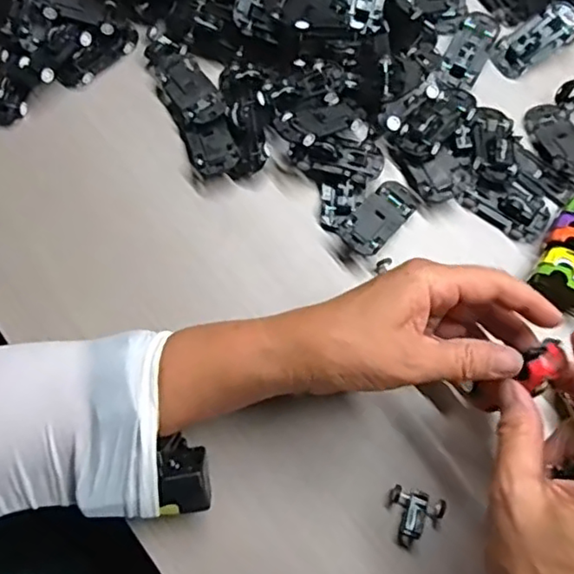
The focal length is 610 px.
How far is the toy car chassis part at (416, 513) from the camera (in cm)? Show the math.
Edges: (400, 485), (400, 546)
Actual span ≈ 3.7 cm
Span in the image = 546 − 485 = 61 px
Distance from the camera = focal length × actual span ÷ span in the image = 610 × 3.7 ÷ 61 = 37.0 cm
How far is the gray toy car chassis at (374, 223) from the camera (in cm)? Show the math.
Edges: (407, 187), (349, 250)
Actual span ≈ 5.8 cm
Span in the image = √((407 − 349)² + (250 − 187)²) = 86 px
Distance from the camera = focal length × actual span ÷ span in the image = 610 × 5.8 ÷ 86 = 41.1 cm
